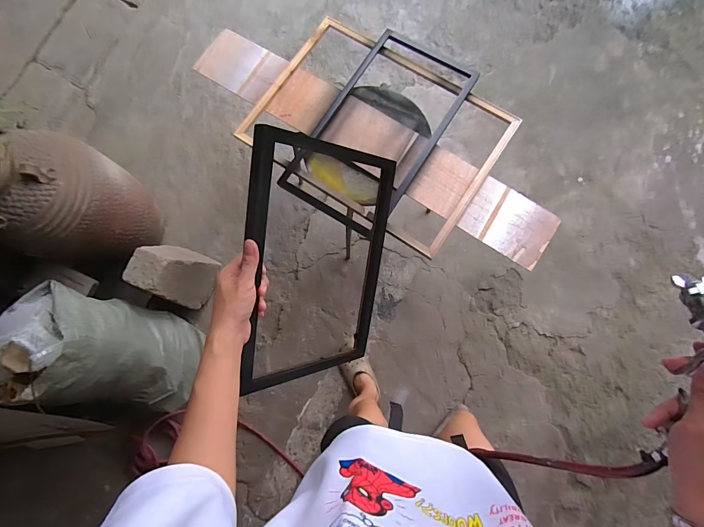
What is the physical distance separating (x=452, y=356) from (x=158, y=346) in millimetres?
1034

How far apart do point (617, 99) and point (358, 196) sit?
4.026 feet

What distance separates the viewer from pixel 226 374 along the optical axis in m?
0.417

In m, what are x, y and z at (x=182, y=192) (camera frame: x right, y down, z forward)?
(-0.713, -0.299, 1.472)

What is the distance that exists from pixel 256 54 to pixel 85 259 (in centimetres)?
85.9

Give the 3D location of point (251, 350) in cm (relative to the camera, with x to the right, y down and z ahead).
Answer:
(-14.6, 12.7, 51.0)

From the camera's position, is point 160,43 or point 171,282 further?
point 160,43

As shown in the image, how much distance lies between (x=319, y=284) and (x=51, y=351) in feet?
2.707

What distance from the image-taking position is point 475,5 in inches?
61.36

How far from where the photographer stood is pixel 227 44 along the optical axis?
109.7cm

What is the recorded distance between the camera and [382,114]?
3.368 feet

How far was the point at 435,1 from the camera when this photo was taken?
61.60 inches

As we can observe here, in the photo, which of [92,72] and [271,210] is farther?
[92,72]

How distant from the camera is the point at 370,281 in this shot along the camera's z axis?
66.9 centimetres

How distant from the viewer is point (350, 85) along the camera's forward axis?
1.038 m

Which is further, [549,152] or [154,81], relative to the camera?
[154,81]

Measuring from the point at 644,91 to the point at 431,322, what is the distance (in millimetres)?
1276

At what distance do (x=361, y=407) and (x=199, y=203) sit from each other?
106.7cm

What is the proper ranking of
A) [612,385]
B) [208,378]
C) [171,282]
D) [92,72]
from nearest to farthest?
[208,378] < [171,282] < [612,385] < [92,72]

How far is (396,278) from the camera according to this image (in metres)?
1.377

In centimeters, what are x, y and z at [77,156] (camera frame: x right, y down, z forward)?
(-76.3, -29.6, 97.3)

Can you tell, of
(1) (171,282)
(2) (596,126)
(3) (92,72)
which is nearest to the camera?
(1) (171,282)

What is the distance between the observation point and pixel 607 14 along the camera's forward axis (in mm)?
1521
